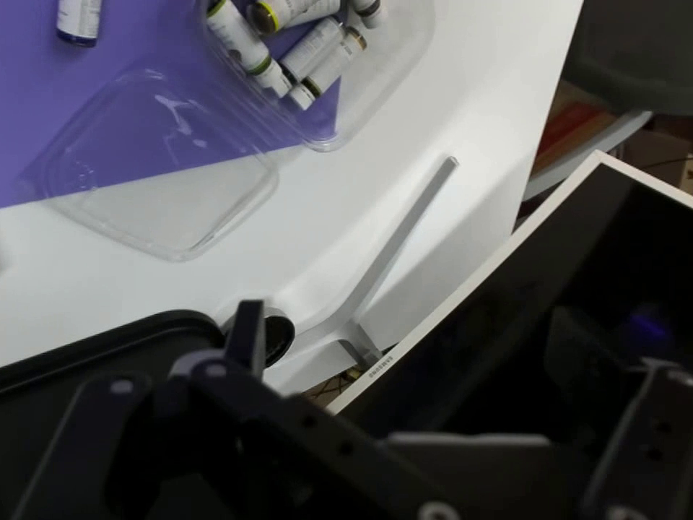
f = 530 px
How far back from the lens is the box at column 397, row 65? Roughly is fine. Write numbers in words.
Five hundred twenty-nine millimetres.
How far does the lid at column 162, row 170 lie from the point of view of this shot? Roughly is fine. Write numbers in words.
Four hundred forty-one millimetres.
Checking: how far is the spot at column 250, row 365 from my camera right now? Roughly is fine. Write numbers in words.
One hundred twenty-five millimetres.
